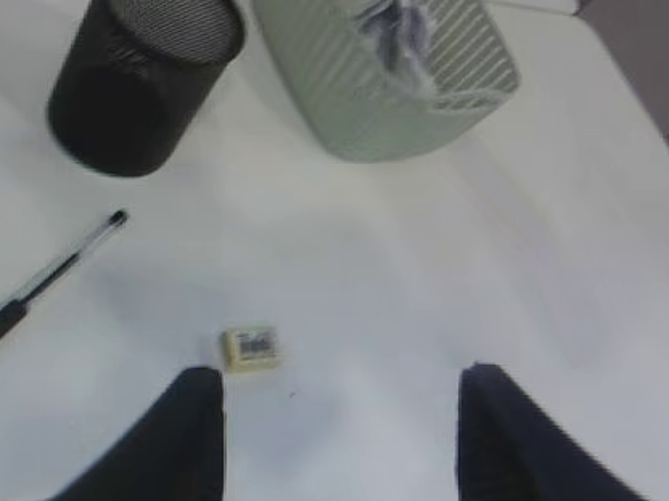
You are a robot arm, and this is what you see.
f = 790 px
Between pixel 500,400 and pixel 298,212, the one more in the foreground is pixel 500,400.
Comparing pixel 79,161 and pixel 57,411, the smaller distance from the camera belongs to pixel 57,411.
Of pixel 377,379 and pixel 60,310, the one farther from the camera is pixel 377,379.
